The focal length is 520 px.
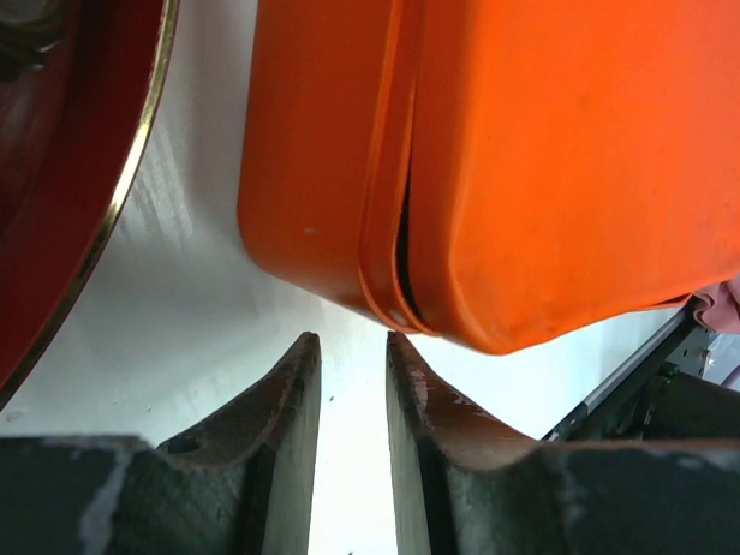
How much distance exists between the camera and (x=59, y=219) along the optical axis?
0.320 feet

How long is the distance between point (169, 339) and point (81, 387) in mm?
23

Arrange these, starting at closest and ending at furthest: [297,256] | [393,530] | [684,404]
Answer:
[297,256] < [393,530] < [684,404]

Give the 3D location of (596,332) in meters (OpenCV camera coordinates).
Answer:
(0.132, 0.032, 0.304)

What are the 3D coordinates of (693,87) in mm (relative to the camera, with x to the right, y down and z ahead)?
(94, -55, 152)

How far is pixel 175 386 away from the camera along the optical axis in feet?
0.457

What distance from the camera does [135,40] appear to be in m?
0.096

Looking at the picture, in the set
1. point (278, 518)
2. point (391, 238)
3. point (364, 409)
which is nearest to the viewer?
point (278, 518)

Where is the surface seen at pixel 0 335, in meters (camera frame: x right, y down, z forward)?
(-0.067, 0.011, 0.092)

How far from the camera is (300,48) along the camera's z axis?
113mm

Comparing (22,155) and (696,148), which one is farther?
(696,148)

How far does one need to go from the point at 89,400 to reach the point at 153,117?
0.240 ft

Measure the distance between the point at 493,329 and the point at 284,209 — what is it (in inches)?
2.11

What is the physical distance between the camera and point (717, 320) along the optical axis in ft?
1.282

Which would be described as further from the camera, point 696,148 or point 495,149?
point 696,148

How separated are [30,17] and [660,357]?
39.4cm

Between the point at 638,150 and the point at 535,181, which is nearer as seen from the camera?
the point at 535,181

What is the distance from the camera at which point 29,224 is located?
10.1 cm

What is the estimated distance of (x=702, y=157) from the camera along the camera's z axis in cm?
16.3

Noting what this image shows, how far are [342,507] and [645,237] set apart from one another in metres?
0.141

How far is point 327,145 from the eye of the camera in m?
0.106

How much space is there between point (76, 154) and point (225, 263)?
49 mm

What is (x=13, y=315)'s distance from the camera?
9.4cm
